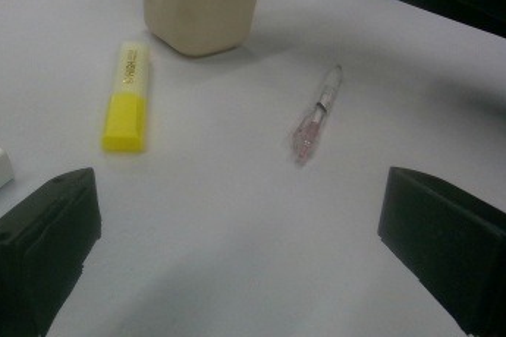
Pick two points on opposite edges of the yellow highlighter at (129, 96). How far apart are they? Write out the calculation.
Actual span ≈ 2.0 cm
Edge pixels: (112, 95), (144, 98)
Span in the image = √((144 − 112)² + (98 − 95)²) = 32 px
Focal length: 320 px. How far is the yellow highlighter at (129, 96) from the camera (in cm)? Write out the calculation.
Depth = focal length × actual span / span in the image = 320 × 2.0 / 32 = 20.0 cm
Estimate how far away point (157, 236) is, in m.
0.155
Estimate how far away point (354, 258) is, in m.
0.161
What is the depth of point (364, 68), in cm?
31.6
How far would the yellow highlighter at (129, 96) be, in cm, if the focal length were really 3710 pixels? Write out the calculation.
Depth = focal length × actual span / span in the image = 3710 × 2.0 / 32 = 231.9 cm
